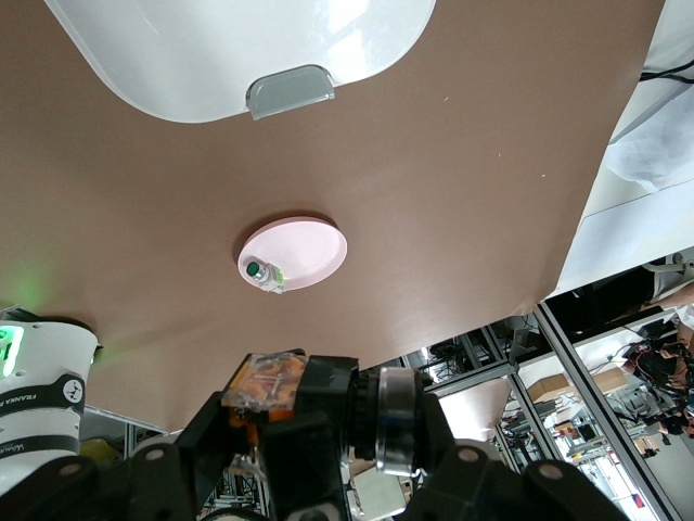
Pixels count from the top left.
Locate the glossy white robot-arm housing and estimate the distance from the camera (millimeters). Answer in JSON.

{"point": [38, 407], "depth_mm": 585}

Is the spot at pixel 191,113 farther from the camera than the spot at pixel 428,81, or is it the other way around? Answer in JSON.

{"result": "spot at pixel 428,81"}

